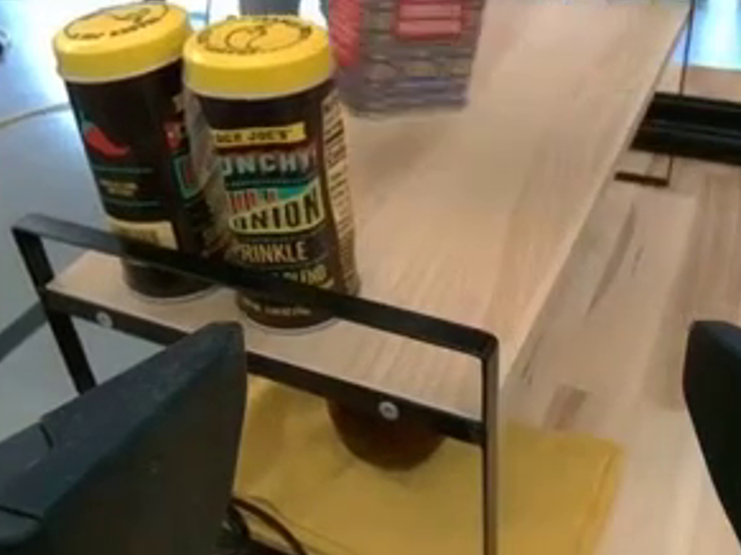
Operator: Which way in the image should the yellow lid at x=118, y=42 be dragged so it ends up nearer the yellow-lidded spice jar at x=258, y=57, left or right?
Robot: right
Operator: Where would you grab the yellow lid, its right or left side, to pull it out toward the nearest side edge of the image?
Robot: left
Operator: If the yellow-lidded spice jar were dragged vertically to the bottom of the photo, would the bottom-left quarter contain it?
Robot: yes
